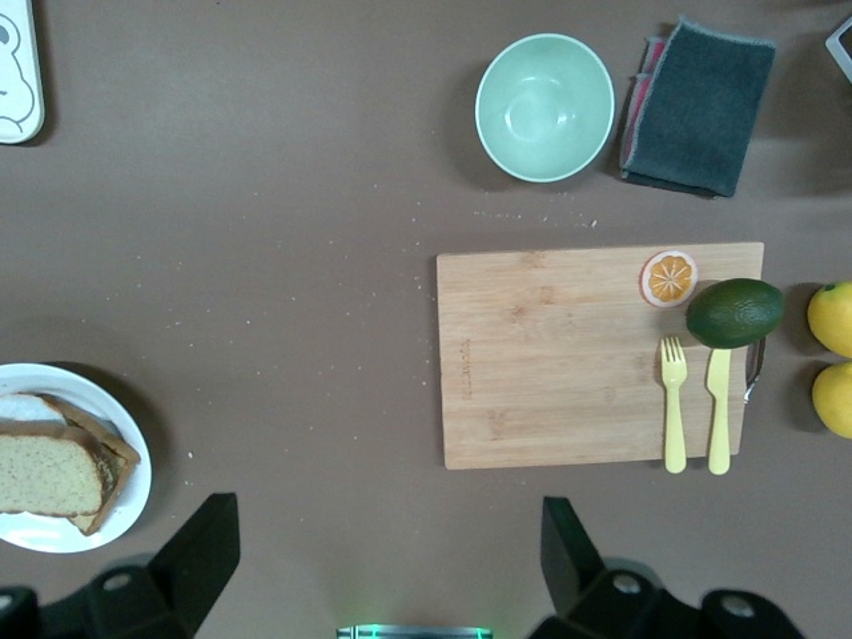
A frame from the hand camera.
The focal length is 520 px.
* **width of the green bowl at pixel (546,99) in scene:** 11.8 cm.
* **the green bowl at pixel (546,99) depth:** 47.2 cm.
